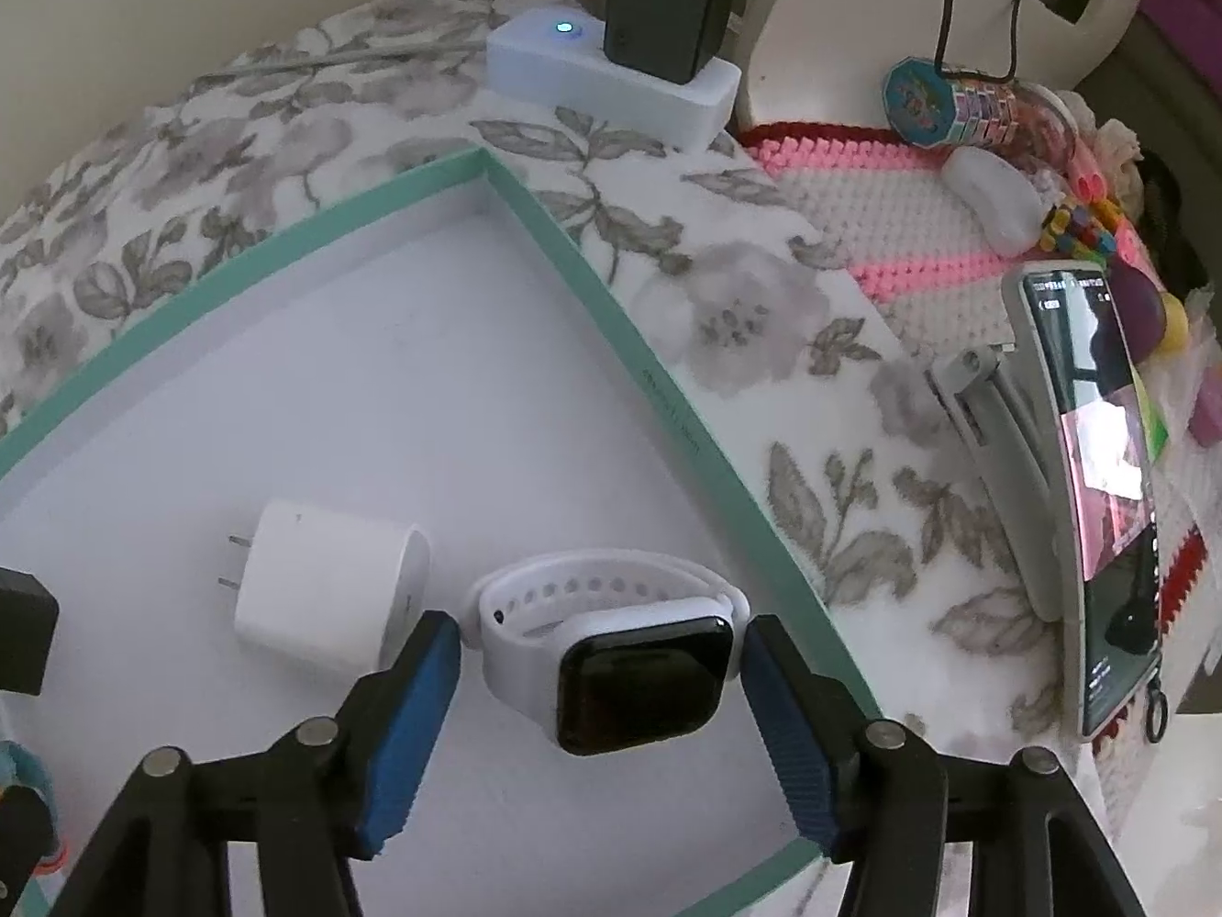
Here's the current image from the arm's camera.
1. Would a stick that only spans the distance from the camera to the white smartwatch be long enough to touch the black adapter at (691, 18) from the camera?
No.
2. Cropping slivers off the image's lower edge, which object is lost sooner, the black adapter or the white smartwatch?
The white smartwatch.
